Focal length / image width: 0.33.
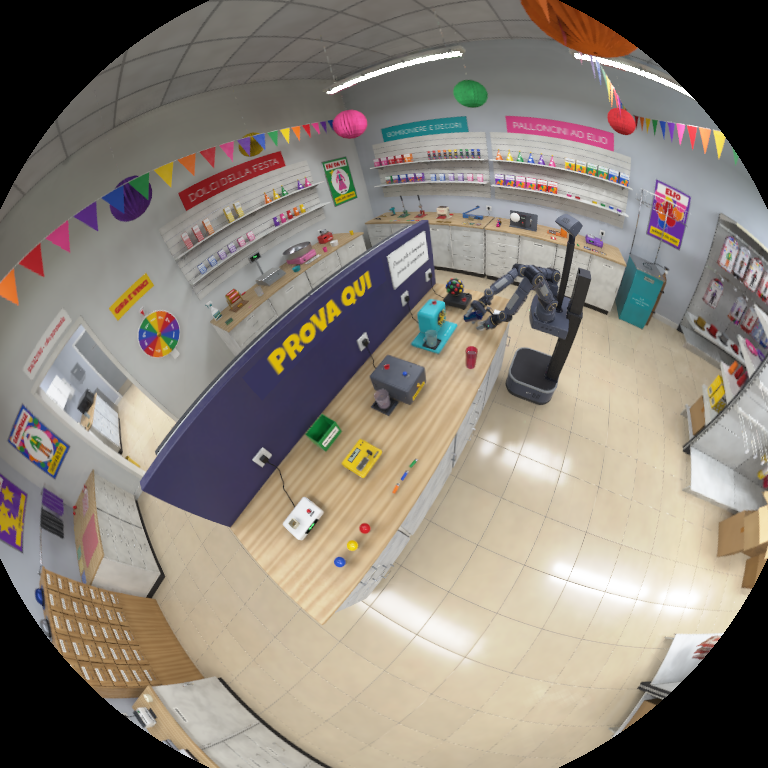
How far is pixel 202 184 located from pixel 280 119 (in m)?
1.576

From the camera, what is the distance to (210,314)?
267.3cm

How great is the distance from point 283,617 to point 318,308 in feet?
7.432

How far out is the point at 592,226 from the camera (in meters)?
2.238

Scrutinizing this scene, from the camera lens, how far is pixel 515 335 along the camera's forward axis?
2660 millimetres

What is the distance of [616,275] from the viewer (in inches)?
81.20

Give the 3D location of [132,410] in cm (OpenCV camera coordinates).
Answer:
(-546.2, 57.6, 356.4)

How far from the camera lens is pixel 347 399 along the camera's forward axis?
1.421m

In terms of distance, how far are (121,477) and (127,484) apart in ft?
0.503

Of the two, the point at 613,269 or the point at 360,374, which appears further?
the point at 613,269

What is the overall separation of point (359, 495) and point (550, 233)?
377.2cm

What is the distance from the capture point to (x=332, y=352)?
4.305 feet

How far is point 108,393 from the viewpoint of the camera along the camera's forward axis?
3.716 m

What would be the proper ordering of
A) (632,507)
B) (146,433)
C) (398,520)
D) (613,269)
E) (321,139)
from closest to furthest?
(398,520) < (632,507) < (613,269) < (321,139) < (146,433)

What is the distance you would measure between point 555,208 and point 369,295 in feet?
11.091

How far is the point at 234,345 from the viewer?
266.2cm

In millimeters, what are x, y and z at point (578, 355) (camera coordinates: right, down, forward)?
(2207, -323, 2284)

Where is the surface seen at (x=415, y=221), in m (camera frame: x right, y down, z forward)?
(0.490, -2.529, 3.379)

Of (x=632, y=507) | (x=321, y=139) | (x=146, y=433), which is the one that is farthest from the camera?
(x=146, y=433)

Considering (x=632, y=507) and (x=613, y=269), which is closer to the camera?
(x=632, y=507)

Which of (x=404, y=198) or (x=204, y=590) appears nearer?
(x=204, y=590)

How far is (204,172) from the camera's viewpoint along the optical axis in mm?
1723

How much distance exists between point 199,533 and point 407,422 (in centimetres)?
252.4
